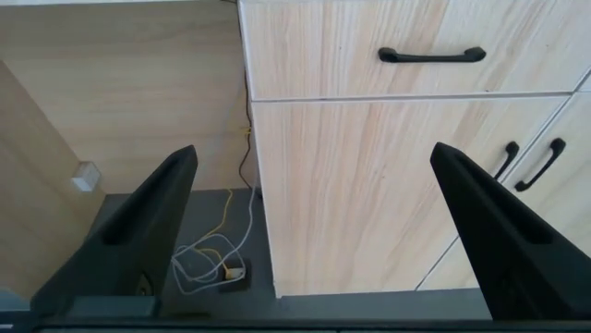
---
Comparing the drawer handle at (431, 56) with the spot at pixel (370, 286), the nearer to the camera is the drawer handle at (431, 56).
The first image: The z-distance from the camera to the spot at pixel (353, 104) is 419 millimetres.
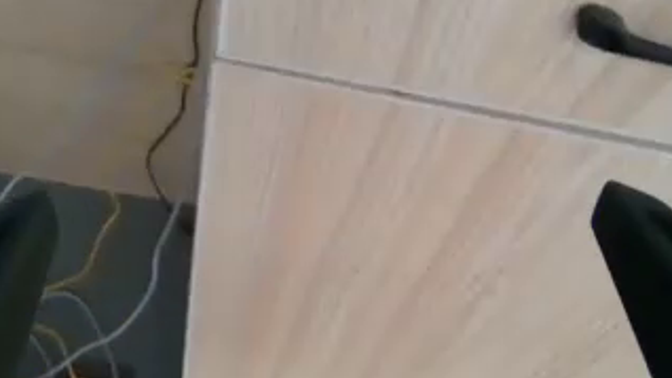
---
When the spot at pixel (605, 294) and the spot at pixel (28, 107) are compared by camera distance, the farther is the spot at pixel (28, 107).
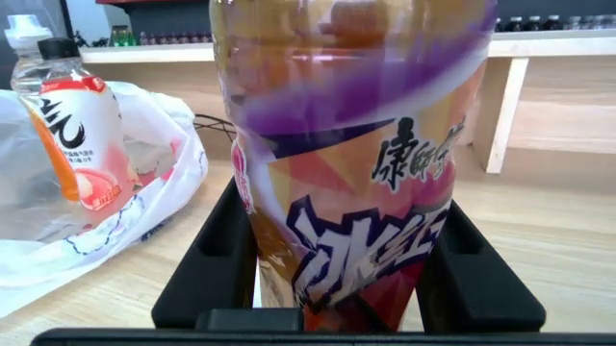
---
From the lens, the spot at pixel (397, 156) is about 64 millimetres away.
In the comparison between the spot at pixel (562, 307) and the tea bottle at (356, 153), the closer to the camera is the tea bottle at (356, 153).
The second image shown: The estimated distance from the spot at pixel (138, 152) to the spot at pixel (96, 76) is 177 millimetres.
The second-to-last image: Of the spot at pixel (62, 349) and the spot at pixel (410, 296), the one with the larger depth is the spot at pixel (62, 349).
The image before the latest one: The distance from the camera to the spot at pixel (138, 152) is 1204 millimetres.
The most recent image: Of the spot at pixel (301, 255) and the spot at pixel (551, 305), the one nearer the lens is the spot at pixel (301, 255).
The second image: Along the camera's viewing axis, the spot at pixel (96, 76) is 1069 millimetres out.
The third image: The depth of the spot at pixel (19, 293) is 287 millimetres.
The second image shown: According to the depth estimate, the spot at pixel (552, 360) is 608 millimetres from the camera.
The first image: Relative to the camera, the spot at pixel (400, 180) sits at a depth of 564 millimetres.
